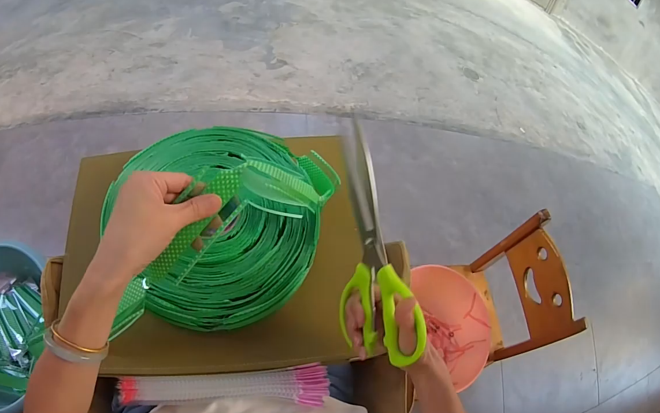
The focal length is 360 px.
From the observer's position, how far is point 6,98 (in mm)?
1102

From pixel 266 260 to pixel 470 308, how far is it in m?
0.484

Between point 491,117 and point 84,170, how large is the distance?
1719mm

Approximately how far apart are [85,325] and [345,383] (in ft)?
1.190

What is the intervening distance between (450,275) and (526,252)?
0.567ft

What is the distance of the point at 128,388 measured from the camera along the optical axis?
309 mm

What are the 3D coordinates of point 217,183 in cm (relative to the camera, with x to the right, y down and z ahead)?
(-9.6, -2.1, 29.4)

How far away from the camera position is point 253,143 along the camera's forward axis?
48.7cm

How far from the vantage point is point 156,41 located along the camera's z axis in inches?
55.73

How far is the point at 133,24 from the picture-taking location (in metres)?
1.462

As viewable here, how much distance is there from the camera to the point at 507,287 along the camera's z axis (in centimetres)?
110.2

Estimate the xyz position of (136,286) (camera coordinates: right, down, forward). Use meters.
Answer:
(-0.186, 0.078, 0.302)

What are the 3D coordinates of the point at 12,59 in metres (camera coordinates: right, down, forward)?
(-1.653, -0.909, 1.247)

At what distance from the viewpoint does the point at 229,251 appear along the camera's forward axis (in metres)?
0.395

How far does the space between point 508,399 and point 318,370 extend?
0.869 metres

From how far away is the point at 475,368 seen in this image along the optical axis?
0.586 metres

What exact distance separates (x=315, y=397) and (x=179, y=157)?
357mm

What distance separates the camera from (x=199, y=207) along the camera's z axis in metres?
0.279
